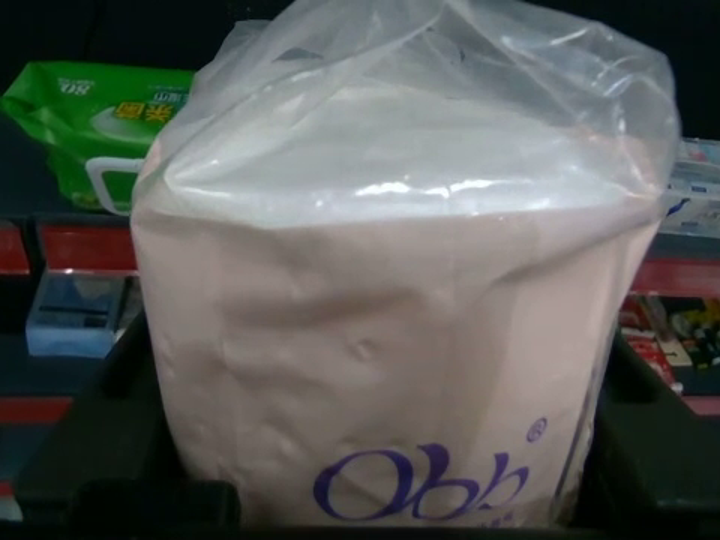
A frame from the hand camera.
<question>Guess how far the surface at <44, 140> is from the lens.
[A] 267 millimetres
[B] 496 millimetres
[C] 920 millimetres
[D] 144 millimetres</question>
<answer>A</answer>
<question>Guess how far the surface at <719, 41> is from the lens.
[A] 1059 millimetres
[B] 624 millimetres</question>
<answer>B</answer>
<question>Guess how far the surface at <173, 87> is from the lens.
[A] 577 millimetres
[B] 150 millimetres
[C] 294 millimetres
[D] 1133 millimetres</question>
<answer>C</answer>
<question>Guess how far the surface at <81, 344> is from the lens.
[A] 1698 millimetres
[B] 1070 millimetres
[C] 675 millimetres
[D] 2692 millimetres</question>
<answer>C</answer>
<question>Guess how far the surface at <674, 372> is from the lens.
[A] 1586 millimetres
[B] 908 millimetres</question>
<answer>B</answer>
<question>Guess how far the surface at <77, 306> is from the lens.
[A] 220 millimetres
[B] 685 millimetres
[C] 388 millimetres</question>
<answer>B</answer>
